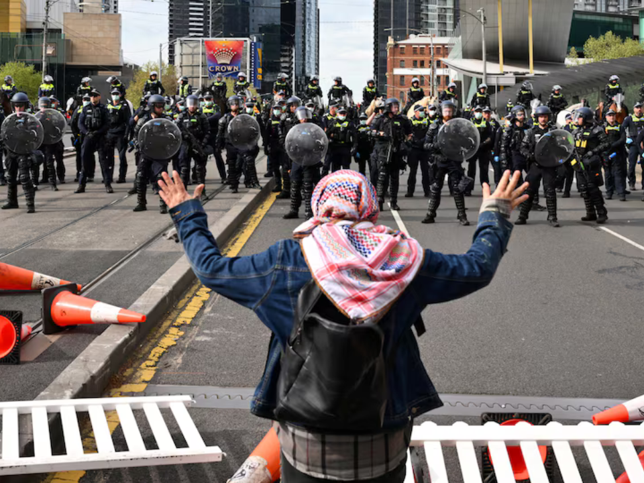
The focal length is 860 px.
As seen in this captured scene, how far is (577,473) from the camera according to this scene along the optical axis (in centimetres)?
420

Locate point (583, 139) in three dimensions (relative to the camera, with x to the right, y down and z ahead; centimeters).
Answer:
(475, -186, 1560)

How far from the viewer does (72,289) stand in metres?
7.59

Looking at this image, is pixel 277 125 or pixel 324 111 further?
pixel 324 111

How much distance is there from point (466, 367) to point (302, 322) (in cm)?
393

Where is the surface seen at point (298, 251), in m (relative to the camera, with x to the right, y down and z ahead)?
(-0.08, 0.03, 2.88)

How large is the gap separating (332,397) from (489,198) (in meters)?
1.10

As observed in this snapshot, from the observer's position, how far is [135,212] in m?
15.2

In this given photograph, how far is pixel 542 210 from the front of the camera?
16.5 metres

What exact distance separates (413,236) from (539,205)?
4.84 meters

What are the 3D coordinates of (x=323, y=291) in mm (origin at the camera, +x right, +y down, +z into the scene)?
(5, 156, 2682)

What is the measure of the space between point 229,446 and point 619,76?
1494 inches

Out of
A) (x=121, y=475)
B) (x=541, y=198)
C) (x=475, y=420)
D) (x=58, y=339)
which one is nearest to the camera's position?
(x=121, y=475)

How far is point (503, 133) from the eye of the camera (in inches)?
763

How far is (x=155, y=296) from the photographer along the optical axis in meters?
7.86

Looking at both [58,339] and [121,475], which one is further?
[58,339]

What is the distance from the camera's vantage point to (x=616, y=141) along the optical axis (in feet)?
57.8

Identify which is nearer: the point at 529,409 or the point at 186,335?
the point at 529,409

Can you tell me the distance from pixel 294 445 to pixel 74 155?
28.4 metres

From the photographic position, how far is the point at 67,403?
4879 mm

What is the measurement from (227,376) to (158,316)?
1763mm

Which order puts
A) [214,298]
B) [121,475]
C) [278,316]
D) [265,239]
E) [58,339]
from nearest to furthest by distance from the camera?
[278,316], [121,475], [58,339], [214,298], [265,239]

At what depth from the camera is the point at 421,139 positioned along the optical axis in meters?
19.5
